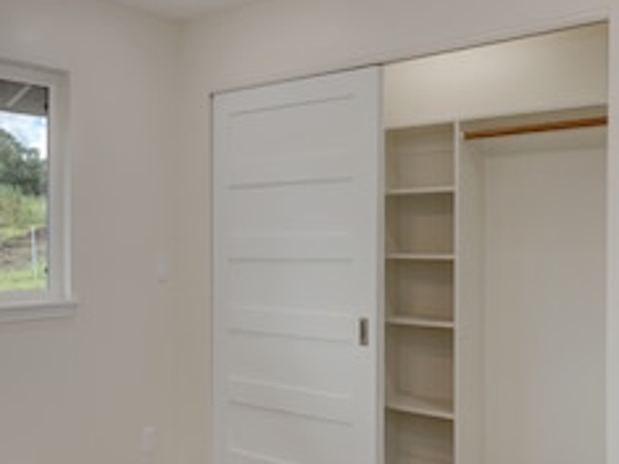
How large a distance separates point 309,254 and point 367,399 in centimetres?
74

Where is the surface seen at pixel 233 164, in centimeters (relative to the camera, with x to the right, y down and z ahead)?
(-42, -34, 416)

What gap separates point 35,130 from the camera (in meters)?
3.65

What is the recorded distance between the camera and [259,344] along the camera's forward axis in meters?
4.06

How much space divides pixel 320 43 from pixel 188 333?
1643 mm

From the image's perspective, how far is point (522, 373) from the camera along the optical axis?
4.09 m

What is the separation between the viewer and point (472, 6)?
11.2 feet

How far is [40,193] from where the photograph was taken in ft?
12.0

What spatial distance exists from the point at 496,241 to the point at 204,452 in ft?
6.10

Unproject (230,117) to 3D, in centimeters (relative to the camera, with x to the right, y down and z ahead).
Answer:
(-43, -59, 418)

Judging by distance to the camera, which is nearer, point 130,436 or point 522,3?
point 522,3

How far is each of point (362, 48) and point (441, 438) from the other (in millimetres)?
2018

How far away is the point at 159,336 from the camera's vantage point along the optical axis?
4.19m

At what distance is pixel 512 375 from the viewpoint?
412 centimetres

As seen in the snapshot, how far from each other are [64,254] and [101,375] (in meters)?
0.64

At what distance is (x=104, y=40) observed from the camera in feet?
12.8

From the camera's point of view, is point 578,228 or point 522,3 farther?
point 578,228

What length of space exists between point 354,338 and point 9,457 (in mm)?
1674

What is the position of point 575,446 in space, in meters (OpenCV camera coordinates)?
(1.21, 1.02, 3.93)

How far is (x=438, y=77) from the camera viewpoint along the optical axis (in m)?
4.18
